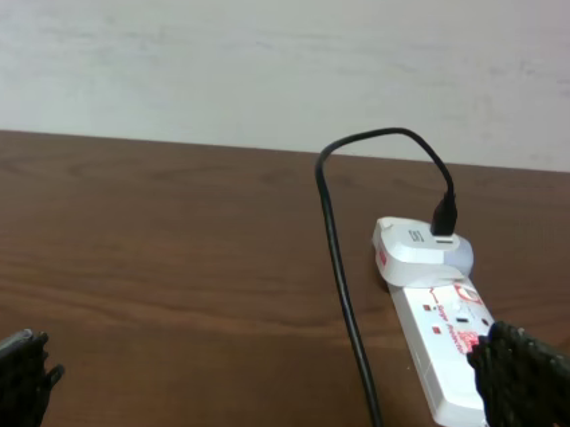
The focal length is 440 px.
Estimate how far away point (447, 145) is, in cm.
58.7
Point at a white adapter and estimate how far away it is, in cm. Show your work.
Position in the image: (424, 262)
Edges: (405, 335), (483, 306)
Size in the image = sqrt((483 - 405)^2 + (335 - 306)^2) = 83 px
Real size: about 6.1 cm
Distance from the camera = focal length * real size / size in the image = 440 * 6.1 / 83 = 32.3 cm
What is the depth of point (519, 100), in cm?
55.0
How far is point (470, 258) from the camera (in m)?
0.333
